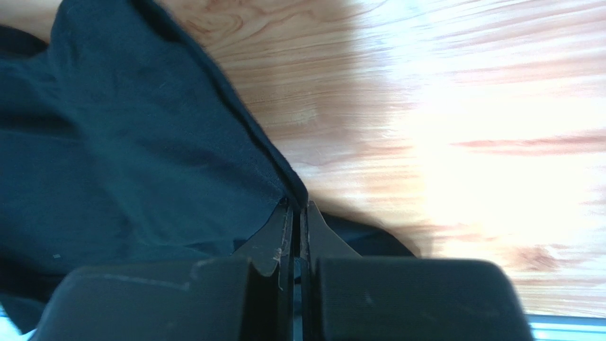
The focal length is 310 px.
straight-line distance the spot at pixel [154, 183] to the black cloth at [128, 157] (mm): 33
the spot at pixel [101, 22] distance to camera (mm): 187
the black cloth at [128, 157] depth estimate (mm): 258
